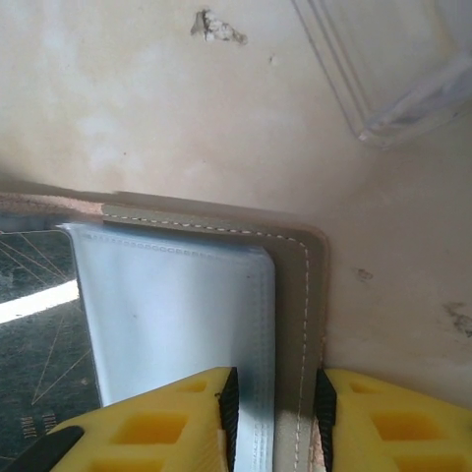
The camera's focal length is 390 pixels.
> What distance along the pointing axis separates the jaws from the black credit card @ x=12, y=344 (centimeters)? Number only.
1.7
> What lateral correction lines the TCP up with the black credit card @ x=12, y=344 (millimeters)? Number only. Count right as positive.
-76
